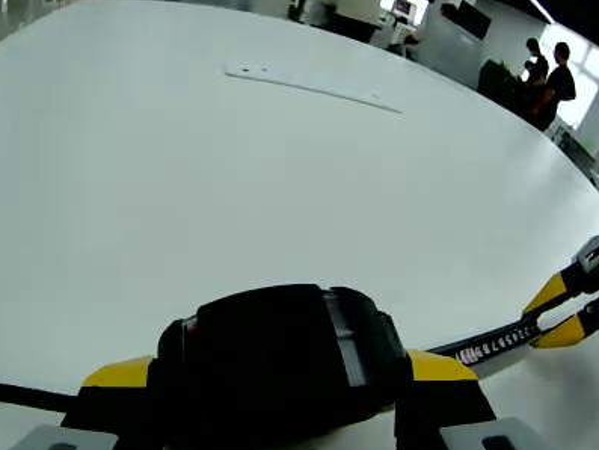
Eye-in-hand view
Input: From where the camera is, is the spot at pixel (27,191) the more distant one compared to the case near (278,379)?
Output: Yes.
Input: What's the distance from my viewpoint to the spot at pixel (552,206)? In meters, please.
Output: It's about 0.487 meters away.
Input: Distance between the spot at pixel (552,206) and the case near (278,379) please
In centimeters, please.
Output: Looks like 65.3 centimeters.
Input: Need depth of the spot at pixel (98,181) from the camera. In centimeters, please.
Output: The camera is 19.8 centimeters from the spot at pixel (98,181).
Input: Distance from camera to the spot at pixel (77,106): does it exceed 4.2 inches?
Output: Yes.
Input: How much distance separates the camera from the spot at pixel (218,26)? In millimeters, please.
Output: The spot at pixel (218,26) sits about 579 millimeters away.
